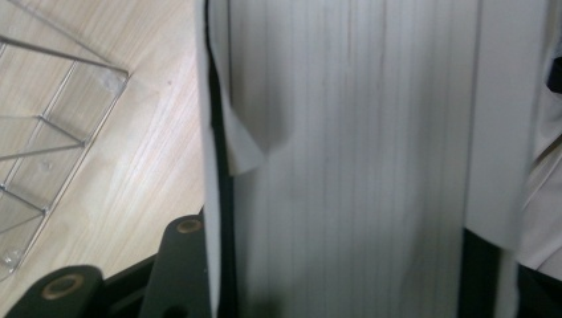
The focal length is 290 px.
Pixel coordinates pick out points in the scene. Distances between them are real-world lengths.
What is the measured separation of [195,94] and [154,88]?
0.038 meters

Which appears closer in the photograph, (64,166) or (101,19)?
(101,19)

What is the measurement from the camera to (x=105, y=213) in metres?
0.286

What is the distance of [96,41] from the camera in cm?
25.5

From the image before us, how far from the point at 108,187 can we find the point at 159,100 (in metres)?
0.102

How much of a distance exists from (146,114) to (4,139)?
13.2 centimetres

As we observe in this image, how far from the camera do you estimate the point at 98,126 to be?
26.9 cm

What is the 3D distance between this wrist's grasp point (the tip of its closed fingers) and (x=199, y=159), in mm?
190

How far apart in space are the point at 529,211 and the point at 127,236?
0.439m

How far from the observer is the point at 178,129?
0.900 feet

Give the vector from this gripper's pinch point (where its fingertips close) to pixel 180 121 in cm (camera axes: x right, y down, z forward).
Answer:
(-10.5, -4.4, 16.0)

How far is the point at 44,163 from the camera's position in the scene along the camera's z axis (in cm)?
27.2

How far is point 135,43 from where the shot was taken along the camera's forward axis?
0.845 feet

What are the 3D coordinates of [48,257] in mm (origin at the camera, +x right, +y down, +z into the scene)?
(-236, 100, 289)

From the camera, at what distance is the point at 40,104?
10.27 inches

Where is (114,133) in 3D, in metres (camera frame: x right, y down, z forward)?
(-0.158, -0.025, 0.272)

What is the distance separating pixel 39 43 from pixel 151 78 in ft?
0.327

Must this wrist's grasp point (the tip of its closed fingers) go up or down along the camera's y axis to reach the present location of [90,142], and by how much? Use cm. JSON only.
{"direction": "up", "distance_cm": 2.4}

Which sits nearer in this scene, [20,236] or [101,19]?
[101,19]

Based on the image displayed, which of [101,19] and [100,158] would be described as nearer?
[101,19]

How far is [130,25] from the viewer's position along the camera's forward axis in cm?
25.5

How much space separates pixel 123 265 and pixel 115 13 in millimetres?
244

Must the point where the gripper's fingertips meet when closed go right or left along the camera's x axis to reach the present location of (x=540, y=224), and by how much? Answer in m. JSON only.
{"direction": "right", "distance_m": 0.285}

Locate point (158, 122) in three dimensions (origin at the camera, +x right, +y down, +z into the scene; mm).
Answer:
(-117, -35, 272)

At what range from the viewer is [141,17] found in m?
0.254
